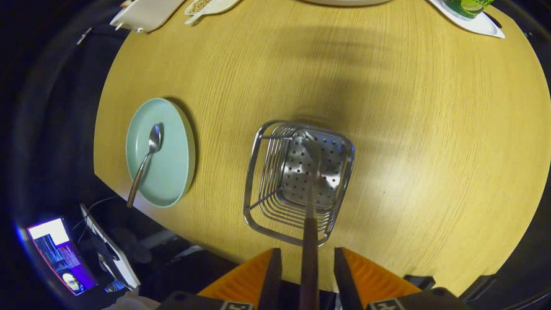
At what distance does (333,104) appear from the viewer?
22.9cm

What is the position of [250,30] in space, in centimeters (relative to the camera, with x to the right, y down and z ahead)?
(-5.0, -22.9, 26.4)

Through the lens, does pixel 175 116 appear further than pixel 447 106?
Yes

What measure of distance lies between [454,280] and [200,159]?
19.18 inches

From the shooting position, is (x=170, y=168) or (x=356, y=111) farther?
(x=170, y=168)

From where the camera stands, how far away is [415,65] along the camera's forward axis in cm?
18.4

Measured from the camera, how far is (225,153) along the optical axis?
287 mm

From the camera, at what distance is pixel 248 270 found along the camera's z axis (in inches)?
3.93

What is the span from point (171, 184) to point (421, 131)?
392mm

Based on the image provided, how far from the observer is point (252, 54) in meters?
0.263

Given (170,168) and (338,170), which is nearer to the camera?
(338,170)

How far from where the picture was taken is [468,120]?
0.535 feet

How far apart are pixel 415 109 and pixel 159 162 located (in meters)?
0.414

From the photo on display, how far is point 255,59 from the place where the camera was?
262 mm

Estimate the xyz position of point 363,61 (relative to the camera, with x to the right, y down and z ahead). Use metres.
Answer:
(0.102, -0.136, 0.210)

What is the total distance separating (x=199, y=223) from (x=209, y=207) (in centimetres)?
4.9

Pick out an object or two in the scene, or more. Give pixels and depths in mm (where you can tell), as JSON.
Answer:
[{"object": "fork", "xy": [310, 253]}, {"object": "wire cutlery holder", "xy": [260, 186]}, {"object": "pale green plate", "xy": [175, 159], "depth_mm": 320}, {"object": "metal spoon", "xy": [145, 162], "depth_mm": 352}, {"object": "screen", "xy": [57, 253]}, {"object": "wooden table", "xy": [434, 129], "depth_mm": 185}]

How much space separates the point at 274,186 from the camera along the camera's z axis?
10.15 inches
